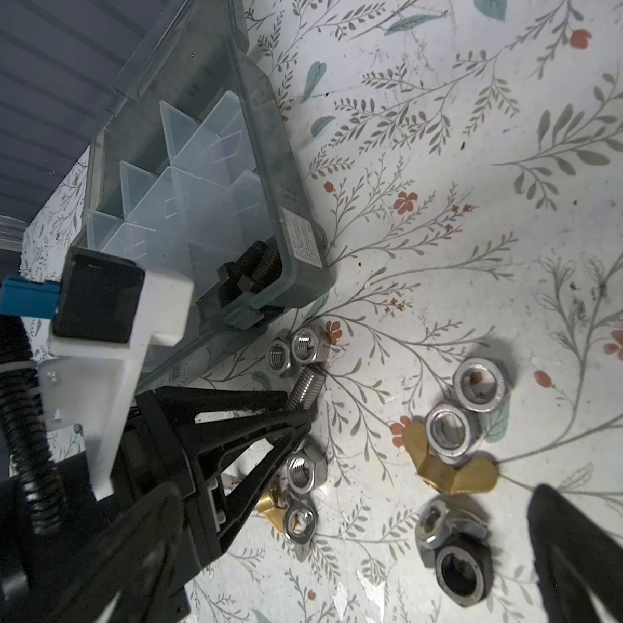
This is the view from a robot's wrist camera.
Input: Turn the image a quarter turn counterclockwise. Which of the brass wing nut seen at (451, 470) or the black nut seen at (460, 573) would then be further right?
Output: The black nut.
Input: Is the black nut seen at (460, 573) in the direction the gripper goes when it moves left in the camera image?
Output: No.
Input: Which side of the image has the brass wing nut seen at (451, 470) in it, right or left?
Output: Right.
Input: Suppose a half-photo thumbnail must exclude the black nut seen at (460, 573). Which half, left or right, should it show?
Output: Left.
Input: Rotate this image 180 degrees: would the black nut seen at (460, 573) then appear higher than the brass wing nut seen at (451, 470)?
Output: Yes.
Input: For the brass wing nut seen at (451, 470) to switch to the other side of the gripper, must it move left or right in the camera's view?
Output: Left.
